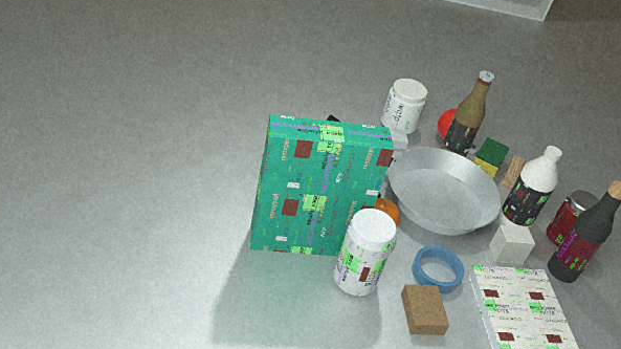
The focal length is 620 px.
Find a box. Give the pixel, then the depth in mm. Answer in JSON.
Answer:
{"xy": [424, 309], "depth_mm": 1058}

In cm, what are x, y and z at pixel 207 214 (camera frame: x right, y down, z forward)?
(-19.3, 7.5, 116.5)

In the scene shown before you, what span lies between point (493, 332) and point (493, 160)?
0.44 m

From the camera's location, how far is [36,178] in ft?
3.78

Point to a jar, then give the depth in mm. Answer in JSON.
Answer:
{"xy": [364, 252], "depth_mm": 1008}

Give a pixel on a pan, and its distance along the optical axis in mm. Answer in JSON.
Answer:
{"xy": [442, 190], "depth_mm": 1331}

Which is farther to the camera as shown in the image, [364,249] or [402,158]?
[402,158]

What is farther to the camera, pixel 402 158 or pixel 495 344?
pixel 402 158

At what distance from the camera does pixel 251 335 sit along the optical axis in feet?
3.27

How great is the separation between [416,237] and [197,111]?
0.56 m

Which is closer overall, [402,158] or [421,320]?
[421,320]

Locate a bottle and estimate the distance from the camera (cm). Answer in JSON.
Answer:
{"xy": [532, 190], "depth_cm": 121.5}

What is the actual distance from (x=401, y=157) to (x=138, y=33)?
0.76 metres

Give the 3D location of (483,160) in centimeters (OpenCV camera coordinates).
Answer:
(38.5, -3.1, 138.0)

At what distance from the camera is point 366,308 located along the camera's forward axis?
42.31 inches

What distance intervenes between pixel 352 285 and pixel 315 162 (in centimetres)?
23.3

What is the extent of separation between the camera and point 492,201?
4.248ft

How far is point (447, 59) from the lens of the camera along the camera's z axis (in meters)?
1.76

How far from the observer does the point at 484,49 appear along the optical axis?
1837mm

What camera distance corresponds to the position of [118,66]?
1.45 m

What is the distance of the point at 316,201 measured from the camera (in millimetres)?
1046
